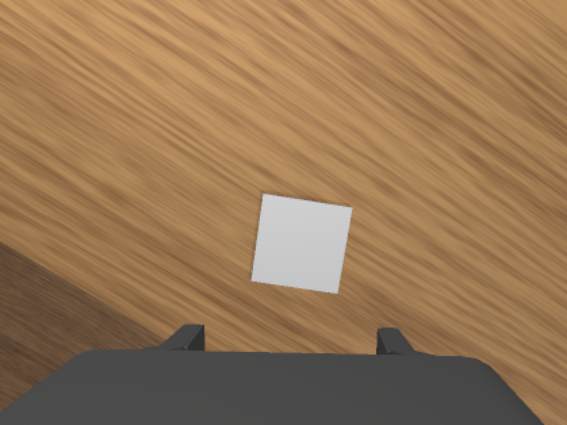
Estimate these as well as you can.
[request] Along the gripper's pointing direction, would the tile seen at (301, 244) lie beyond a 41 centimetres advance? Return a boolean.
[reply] False
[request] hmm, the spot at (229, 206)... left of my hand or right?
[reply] left
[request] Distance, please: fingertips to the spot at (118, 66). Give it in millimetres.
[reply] 326
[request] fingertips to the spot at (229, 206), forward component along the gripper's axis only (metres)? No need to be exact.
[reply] 0.22
